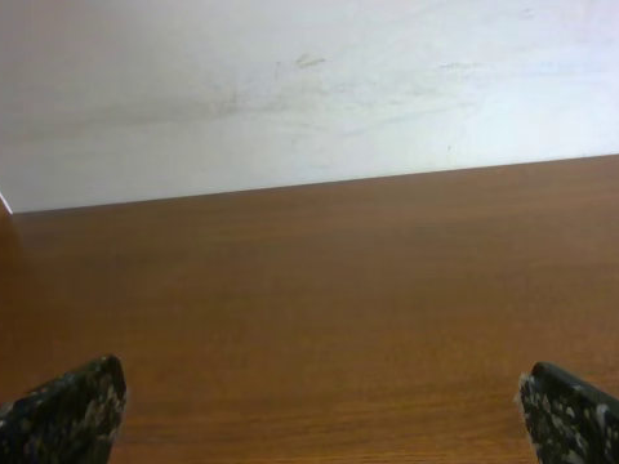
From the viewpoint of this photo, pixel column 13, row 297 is 47 centimetres away.
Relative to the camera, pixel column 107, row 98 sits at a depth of 59 centimetres.
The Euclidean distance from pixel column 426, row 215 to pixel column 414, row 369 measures 24 centimetres.
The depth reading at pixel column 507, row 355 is 30 centimetres.
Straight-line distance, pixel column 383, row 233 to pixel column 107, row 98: 42 centimetres.
